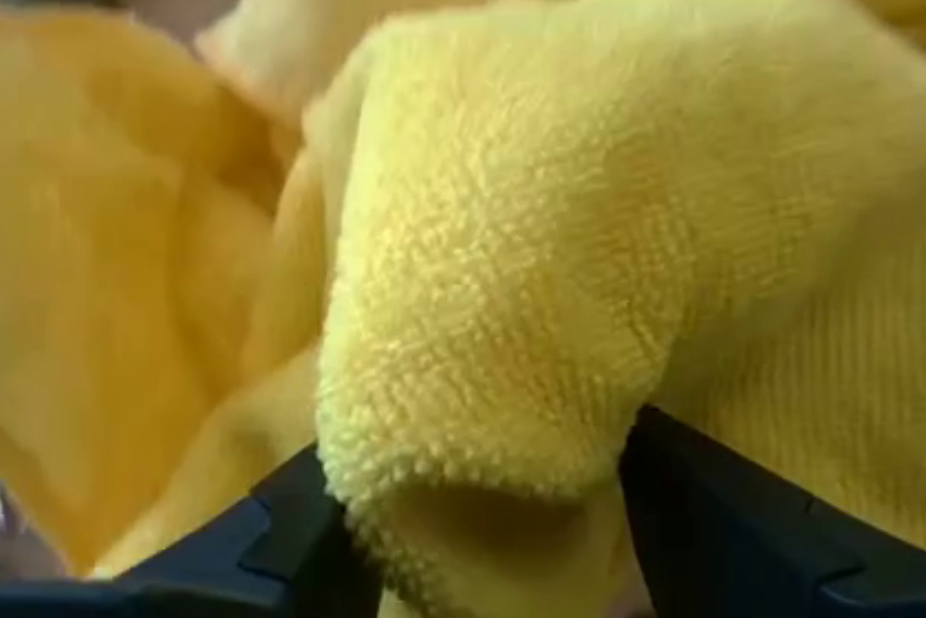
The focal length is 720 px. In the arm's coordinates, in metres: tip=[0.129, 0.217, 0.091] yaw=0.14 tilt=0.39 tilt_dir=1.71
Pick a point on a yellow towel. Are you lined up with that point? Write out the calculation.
Yellow towel: pixel (627, 292)
Where the gripper would land: (518, 442)
Offset right in the image ≈ 0.011 m
Offset up in the image ≈ 0.021 m
Image right, in the arm's axes = (cos(yaw), sin(yaw)) = (cos(0.14), sin(0.14)) = (0.990, 0.140)
Image up, in the arm's axes = (-sin(yaw), cos(yaw)) = (-0.140, 0.990)
Move = offset right × image right + offset up × image up = 0.011 × (0.990, 0.140) + 0.021 × (-0.140, 0.990) = (0.008, 0.022) m
Goal = tip + move = (0.129, 0.217) + (0.008, 0.022) = (0.137, 0.239) m
Length of the move = √(0.008² + 0.022²) = 0.023 m
Lined up (within 0.02 m)? 0.023 ≥ 0.02, so no
